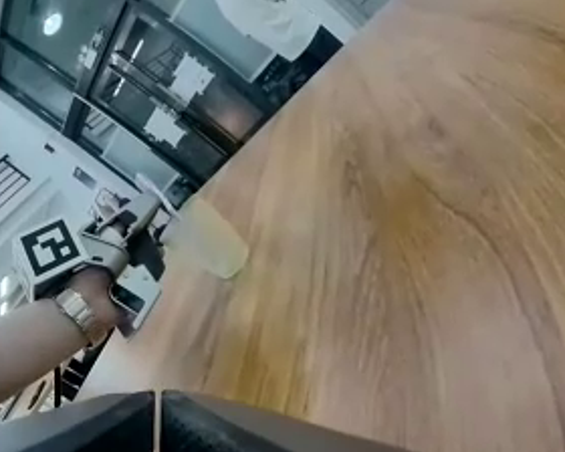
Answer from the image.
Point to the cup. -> (208, 245)
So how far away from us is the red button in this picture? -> I don't see any red button in this image.
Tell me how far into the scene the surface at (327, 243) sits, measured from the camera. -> about 9.1 in
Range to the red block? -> I can't tell, because I don't see any red block.
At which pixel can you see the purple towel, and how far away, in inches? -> I can't find the purple towel in this picture.
